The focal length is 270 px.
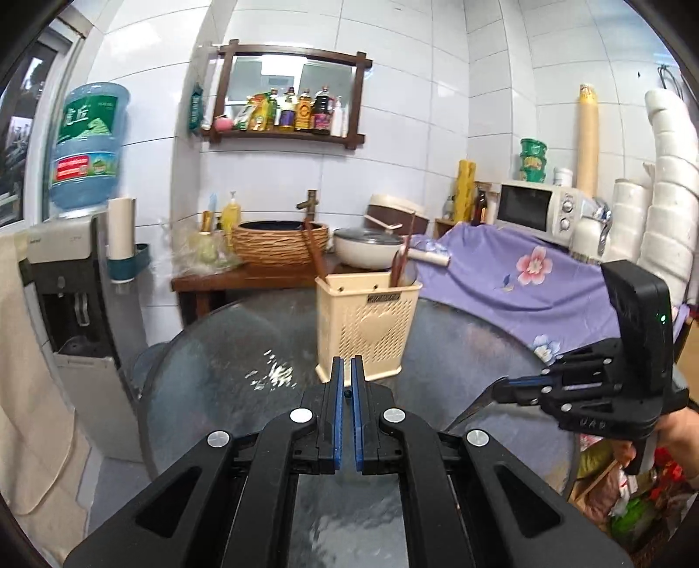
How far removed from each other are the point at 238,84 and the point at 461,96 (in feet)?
4.278

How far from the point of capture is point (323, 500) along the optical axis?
21.3 centimetres

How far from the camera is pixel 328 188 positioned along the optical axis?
1.254 metres

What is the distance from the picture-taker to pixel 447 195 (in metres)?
1.465

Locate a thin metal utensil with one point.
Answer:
(472, 406)

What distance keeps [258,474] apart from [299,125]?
1.274 meters

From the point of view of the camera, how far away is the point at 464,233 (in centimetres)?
122.9

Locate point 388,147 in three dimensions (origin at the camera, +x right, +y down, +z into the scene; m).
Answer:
(0.210, -0.779, 1.262)

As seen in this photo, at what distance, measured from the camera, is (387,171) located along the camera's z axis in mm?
1308

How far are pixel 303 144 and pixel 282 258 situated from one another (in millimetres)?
649

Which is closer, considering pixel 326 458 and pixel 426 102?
pixel 326 458

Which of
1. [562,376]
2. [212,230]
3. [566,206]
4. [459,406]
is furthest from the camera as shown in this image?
[212,230]

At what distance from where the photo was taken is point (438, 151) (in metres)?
1.345

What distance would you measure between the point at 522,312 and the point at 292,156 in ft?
3.909

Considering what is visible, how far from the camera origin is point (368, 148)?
1.235 m

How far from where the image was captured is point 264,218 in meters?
1.211

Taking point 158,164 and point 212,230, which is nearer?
point 158,164

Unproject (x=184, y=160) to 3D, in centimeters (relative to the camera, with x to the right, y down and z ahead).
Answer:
(-62.3, -50.5, 77.9)
